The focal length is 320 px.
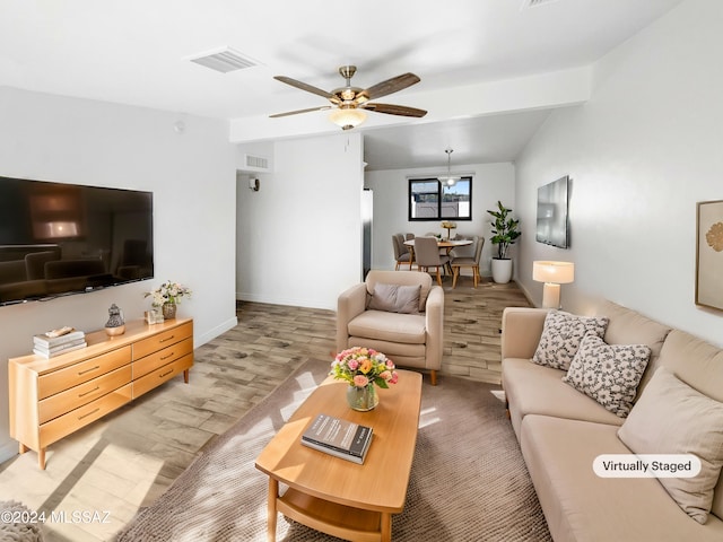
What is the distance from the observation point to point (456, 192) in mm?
7973

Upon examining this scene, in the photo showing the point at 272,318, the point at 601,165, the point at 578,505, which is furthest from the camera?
the point at 272,318

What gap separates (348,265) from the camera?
16.6 ft

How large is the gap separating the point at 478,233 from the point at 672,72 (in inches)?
241

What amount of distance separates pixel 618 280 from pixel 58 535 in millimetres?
3599

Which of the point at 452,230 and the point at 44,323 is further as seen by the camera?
the point at 452,230

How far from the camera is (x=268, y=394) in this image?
2.66 meters

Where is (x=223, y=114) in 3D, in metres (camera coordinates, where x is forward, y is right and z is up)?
(3.62, -1.54, 1.74)

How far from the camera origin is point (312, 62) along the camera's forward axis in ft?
8.07

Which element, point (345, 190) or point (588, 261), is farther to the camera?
point (345, 190)

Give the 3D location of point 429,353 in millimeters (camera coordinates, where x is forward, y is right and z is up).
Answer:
(2775, 584, -710)

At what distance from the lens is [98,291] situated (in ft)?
8.38

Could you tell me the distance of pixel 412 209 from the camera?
833 centimetres

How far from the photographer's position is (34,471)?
185 centimetres

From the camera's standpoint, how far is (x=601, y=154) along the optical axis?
8.83 feet

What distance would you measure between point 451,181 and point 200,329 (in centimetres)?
547

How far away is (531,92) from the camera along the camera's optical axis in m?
2.88

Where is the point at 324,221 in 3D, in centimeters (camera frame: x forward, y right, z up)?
(509, -58, 77)

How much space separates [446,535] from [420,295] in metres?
2.08

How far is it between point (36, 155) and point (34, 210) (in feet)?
1.49

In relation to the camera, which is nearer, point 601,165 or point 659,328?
point 659,328

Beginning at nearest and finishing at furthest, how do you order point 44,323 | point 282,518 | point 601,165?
point 282,518, point 44,323, point 601,165

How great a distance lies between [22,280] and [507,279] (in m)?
7.22
